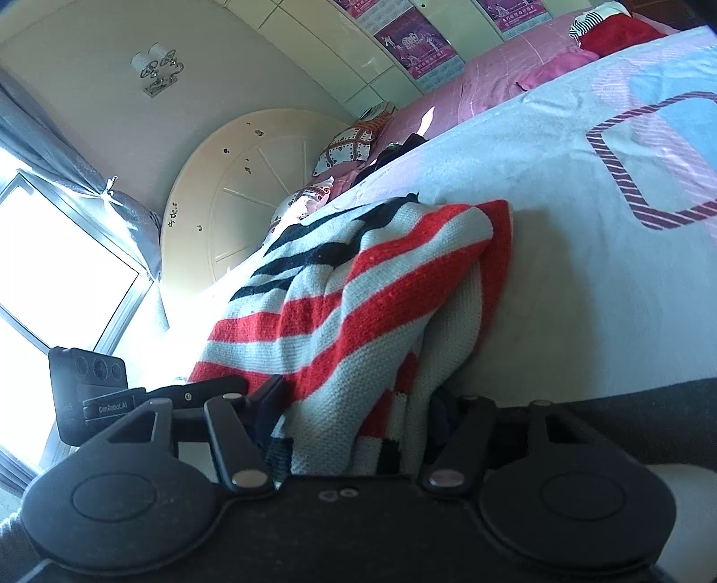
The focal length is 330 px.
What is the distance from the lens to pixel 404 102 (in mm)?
2140

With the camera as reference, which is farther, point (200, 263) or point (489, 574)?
point (200, 263)

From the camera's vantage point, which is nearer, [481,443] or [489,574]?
[489,574]

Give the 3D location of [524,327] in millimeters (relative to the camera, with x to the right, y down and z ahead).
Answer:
(73, 9, 128)

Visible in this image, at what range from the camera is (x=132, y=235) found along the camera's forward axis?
1120 mm

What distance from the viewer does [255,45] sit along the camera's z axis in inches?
72.03

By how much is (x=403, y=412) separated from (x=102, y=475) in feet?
0.287

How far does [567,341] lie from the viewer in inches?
4.28

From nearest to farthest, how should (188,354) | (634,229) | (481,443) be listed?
(481,443)
(634,229)
(188,354)

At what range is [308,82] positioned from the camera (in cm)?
211.1

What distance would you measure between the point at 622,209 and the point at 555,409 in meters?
0.106

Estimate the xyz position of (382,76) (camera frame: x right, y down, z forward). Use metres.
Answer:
(0.227, -1.669, 2.017)

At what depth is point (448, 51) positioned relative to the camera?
170.5 centimetres

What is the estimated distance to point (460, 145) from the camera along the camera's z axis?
0.850ft

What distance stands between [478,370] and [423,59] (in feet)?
8.060

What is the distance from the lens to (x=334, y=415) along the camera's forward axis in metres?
0.099

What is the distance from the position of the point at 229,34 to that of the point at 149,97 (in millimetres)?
929

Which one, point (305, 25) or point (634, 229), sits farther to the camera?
point (305, 25)

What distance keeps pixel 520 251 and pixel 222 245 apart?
145.7 cm

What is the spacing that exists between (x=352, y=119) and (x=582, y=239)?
2.638 metres

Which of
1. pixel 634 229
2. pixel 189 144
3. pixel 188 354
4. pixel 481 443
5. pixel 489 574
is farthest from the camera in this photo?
pixel 189 144

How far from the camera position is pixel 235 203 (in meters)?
1.504

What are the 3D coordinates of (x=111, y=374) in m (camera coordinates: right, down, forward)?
(-0.213, 0.060, 0.237)
